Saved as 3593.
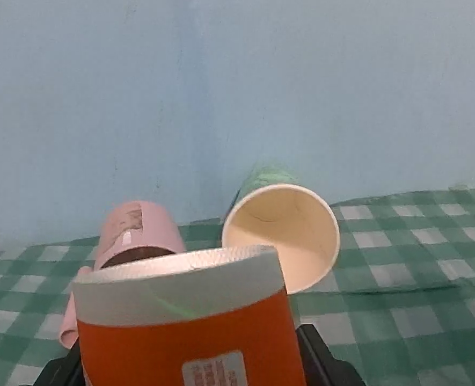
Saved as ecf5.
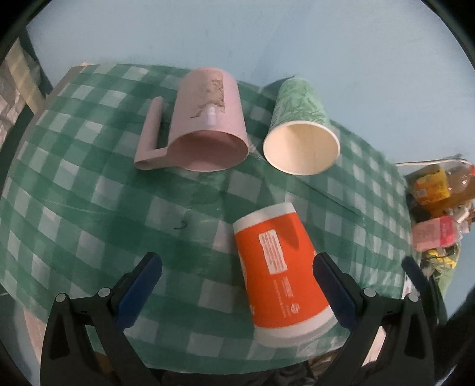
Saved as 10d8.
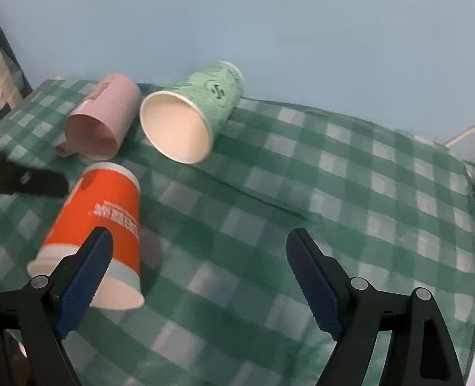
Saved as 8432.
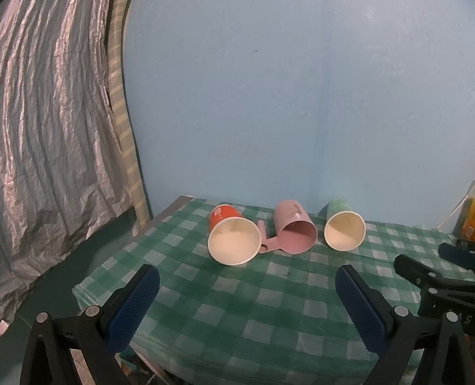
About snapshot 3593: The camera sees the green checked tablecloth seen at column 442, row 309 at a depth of 20.9 cm.
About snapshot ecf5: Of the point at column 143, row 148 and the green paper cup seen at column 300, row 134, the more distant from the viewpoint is the green paper cup seen at column 300, row 134.
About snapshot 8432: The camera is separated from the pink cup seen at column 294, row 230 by 41.3 cm.
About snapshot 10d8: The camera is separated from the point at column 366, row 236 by 23.5 cm.
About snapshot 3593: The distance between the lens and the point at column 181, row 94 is 32.9 cm.
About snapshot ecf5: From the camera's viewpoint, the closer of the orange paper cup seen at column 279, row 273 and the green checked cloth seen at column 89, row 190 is the orange paper cup.
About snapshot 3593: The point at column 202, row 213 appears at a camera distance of 38.1 cm.
